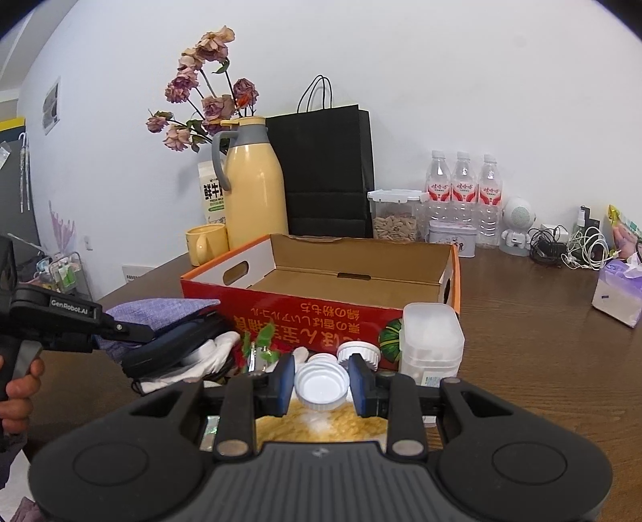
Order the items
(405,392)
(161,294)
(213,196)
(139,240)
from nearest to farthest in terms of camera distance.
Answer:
(405,392), (161,294), (213,196), (139,240)

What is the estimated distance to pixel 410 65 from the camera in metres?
0.553

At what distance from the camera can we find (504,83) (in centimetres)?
48.4

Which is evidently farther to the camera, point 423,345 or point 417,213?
point 417,213

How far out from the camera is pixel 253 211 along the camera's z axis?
1.941 feet

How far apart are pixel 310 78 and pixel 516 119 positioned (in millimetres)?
535

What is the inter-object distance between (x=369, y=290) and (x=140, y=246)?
44.95 inches

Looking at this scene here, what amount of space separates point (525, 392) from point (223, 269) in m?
0.418

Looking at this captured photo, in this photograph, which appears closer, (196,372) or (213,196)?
(196,372)

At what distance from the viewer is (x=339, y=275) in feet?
1.687

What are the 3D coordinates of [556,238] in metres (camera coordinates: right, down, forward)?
(0.544, -0.119, 0.528)

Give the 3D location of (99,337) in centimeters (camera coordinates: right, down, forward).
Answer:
(-18.1, 3.8, 19.2)

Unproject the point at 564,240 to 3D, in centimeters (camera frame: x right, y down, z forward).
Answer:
(56.9, -11.6, 52.3)

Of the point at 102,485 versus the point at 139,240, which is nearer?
the point at 102,485

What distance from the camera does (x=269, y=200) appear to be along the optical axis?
1.959ft

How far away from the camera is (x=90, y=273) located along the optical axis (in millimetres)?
1454

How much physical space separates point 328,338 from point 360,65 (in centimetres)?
69.0

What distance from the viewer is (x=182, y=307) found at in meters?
0.277

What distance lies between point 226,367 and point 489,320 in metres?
0.323

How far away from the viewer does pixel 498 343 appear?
302 mm

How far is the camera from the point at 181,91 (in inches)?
22.89

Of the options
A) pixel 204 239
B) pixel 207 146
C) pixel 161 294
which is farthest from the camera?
pixel 207 146

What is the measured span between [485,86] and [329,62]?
1.313 feet
